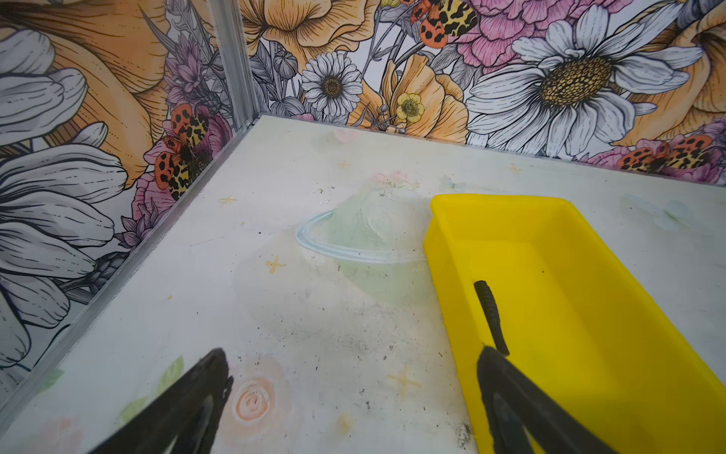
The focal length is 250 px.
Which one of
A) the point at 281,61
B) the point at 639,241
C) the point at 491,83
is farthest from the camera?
the point at 281,61

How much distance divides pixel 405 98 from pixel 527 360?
46.1 cm

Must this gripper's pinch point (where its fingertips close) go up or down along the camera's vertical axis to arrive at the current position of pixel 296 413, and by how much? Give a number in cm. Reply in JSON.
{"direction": "down", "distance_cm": 10.6}

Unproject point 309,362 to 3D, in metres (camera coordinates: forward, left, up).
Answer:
(0.247, 0.044, -0.129)

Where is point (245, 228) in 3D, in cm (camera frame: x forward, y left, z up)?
(34.6, 14.8, -1.2)

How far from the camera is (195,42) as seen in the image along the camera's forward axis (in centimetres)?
41.8

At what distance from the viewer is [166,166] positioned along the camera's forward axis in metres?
0.396

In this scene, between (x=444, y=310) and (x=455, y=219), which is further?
(x=455, y=219)

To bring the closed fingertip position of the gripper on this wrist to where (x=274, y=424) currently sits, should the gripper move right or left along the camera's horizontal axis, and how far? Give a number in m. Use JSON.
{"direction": "left", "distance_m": 0.066}

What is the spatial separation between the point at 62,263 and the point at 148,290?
0.095 meters

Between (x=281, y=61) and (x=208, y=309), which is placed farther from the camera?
(x=281, y=61)

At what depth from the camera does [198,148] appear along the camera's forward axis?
46.4cm

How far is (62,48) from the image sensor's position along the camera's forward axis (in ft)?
0.817

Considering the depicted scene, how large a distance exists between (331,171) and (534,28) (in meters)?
0.401

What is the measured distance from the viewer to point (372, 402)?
23.0 centimetres

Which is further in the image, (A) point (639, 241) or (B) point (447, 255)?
(A) point (639, 241)

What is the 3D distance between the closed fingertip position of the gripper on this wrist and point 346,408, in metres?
0.168

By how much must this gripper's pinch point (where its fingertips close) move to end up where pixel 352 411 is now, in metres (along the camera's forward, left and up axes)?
(0.129, 0.001, -0.107)

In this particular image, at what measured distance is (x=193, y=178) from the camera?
46.4 centimetres

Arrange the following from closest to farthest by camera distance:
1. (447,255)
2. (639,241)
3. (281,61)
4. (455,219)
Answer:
1. (447,255)
2. (455,219)
3. (639,241)
4. (281,61)

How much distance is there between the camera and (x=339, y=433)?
0.701 feet

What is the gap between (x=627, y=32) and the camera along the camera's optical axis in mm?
404

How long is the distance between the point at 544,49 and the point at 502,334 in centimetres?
45.3

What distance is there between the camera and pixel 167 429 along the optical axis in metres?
0.064

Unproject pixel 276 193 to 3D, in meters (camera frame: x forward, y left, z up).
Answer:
(0.397, 0.122, 0.038)

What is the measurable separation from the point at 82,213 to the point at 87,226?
1.5 cm

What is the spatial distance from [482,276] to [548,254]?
94 mm
